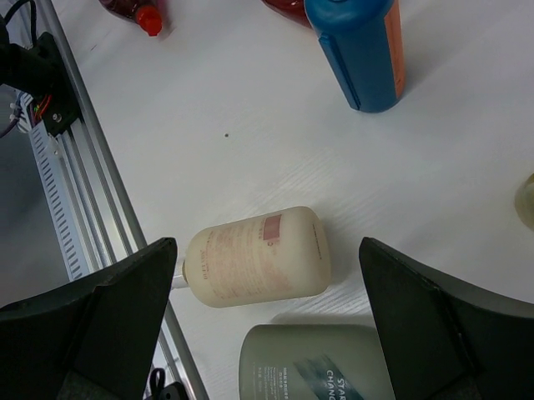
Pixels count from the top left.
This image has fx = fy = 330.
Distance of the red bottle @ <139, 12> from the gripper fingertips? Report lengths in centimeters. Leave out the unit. 41.3
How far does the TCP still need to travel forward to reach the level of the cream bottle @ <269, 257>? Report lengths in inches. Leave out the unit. 1.9
